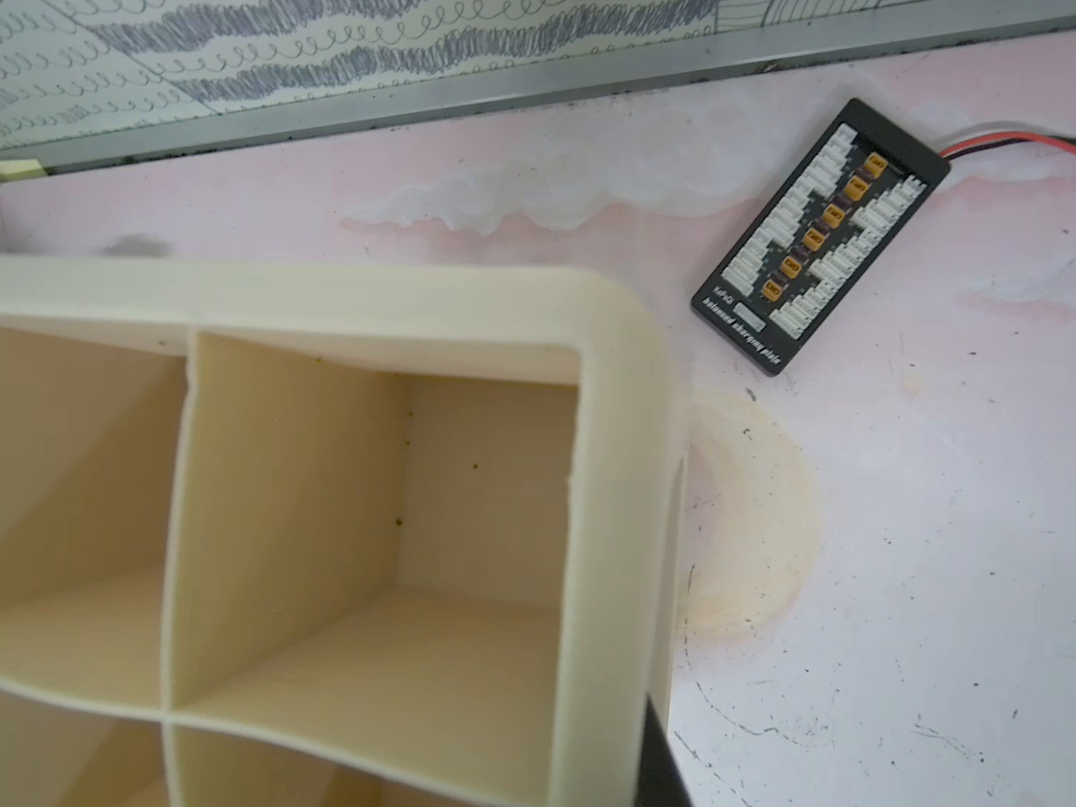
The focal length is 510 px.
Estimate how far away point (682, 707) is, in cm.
32.6
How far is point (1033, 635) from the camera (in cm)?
28.4
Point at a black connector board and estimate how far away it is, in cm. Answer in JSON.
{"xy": [865, 178], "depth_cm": 28.9}
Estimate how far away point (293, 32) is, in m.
0.34
